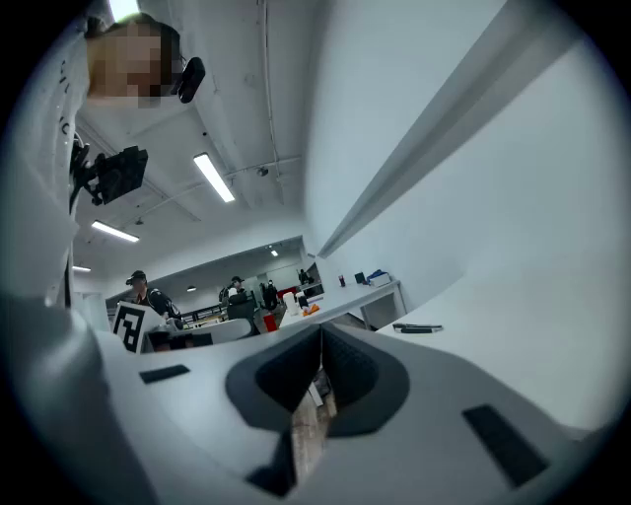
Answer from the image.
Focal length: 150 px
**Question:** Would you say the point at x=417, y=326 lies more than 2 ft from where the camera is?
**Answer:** No

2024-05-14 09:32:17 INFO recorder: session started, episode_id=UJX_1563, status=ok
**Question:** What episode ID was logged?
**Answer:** The logged episode ID is UJX_1563.

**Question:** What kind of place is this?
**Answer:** It is an indoor room with white walls, white tables and ceiling strip lights.

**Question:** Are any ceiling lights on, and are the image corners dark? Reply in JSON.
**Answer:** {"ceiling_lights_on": true, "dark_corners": true}

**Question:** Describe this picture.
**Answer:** A fisheye view past dark gripper jaws shows a white workspace with tables, a person close by at the upper left with a blurred-out face, and other people in caps in the background.

